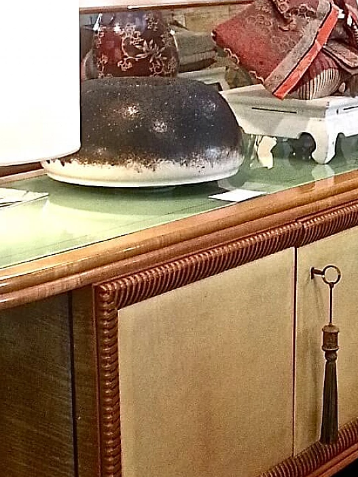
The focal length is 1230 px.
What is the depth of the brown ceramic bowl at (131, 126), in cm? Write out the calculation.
Edges: (43, 161), (244, 157)
True size ~ 28.8 cm
Apparent size = sqrt((244 - 43)**2 + (161 - 157)**2) = 201 px
Depth = focal length * true size / apparent size = 1230 * 28.8 / 201 = 176.2 cm
